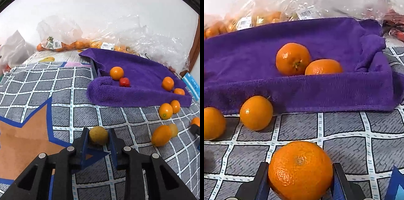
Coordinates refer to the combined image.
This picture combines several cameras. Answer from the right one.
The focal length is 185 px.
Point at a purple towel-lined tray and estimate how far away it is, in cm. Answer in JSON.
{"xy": [268, 94], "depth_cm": 17.6}
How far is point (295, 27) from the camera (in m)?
0.314
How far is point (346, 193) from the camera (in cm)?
8.3
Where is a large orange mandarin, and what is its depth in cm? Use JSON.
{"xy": [301, 172], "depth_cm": 9.7}
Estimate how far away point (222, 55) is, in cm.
32.4
